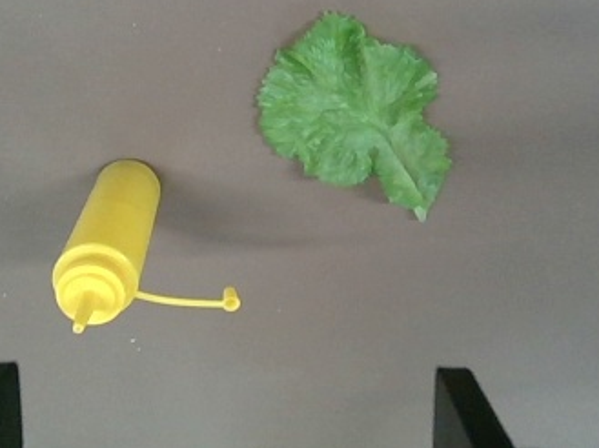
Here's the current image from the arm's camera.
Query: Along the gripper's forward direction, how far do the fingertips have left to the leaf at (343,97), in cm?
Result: 33.6
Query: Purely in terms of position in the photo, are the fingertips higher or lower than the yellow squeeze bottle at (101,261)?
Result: Lower
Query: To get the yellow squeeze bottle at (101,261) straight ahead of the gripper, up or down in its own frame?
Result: down
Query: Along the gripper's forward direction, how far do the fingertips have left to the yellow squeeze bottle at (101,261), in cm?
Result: 21.7
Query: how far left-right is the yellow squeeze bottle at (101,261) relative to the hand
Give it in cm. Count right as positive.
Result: -8.5
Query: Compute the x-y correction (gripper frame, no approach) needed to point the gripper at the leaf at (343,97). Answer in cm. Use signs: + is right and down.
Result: 5.7, -4.2
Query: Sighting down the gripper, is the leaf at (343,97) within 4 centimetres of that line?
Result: Nope
